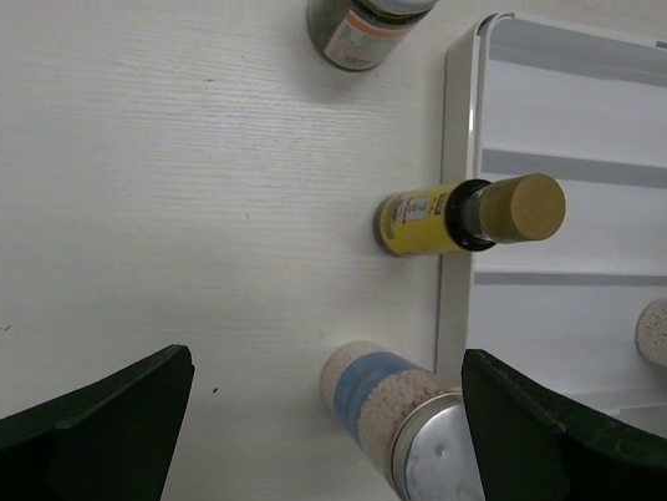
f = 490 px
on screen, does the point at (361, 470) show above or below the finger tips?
below
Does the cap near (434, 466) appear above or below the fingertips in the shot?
below
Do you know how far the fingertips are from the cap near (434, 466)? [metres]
0.087
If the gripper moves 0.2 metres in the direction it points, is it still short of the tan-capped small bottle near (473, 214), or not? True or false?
false
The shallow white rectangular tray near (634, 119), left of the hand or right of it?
right
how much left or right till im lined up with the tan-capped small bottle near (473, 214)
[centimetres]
right by 6.6
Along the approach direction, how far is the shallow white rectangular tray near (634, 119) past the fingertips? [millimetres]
277
